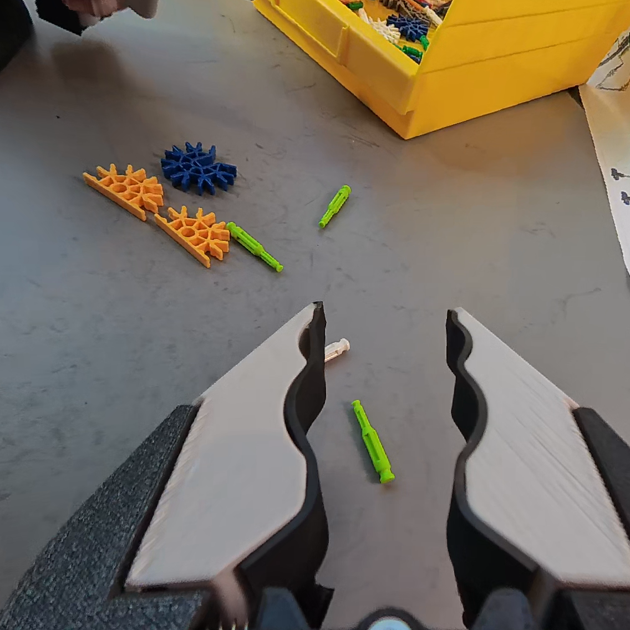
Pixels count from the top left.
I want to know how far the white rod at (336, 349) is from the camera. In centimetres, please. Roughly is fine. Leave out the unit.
21
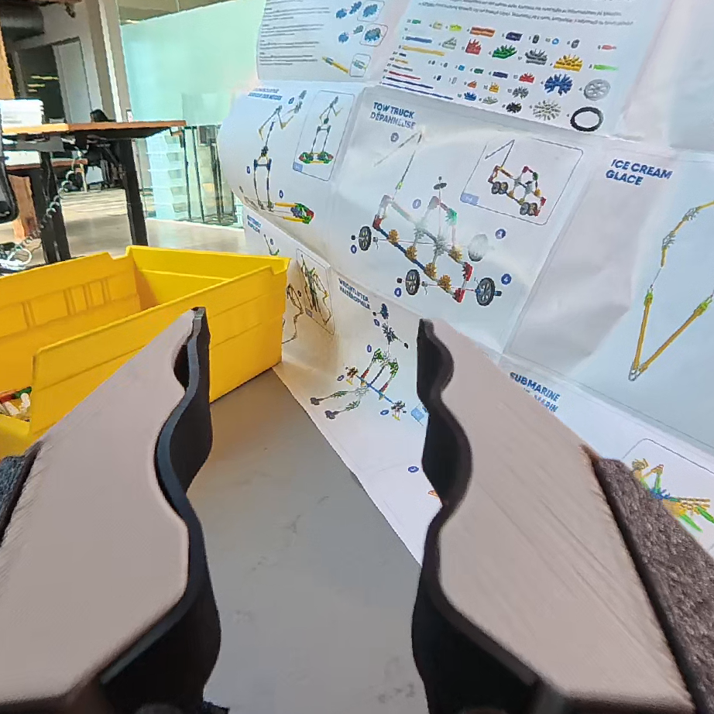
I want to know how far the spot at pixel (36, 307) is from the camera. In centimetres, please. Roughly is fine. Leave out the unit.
59
